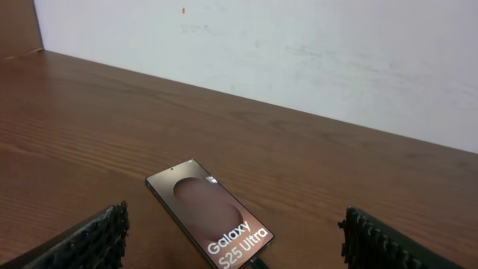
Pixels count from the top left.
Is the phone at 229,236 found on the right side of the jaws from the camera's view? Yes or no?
No.

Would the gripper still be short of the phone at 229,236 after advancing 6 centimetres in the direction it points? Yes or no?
Yes.

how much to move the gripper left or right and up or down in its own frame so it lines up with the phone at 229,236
Left 1.2 centimetres, down 14.7 centimetres.

